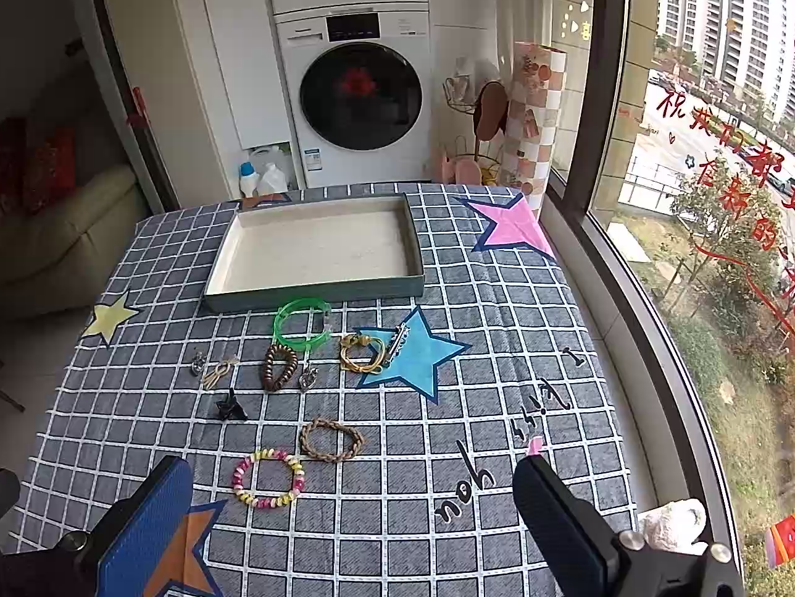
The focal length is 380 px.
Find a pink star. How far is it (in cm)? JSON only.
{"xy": [513, 224], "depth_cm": 56.8}
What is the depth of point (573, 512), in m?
0.07
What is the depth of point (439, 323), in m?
0.46
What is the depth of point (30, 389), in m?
1.17
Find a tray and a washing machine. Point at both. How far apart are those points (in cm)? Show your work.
Tray: at (342, 248), depth ≈ 55.5 cm
Washing machine: at (359, 67), depth ≈ 118.6 cm
Offset across the image ≈ 95.9 cm
Depth offset = 118.6 - 55.5 = 63.1 cm
Distance = √(offset across the image² + depth offset²) = √(95.9² + 63.1²) = 114.8 cm
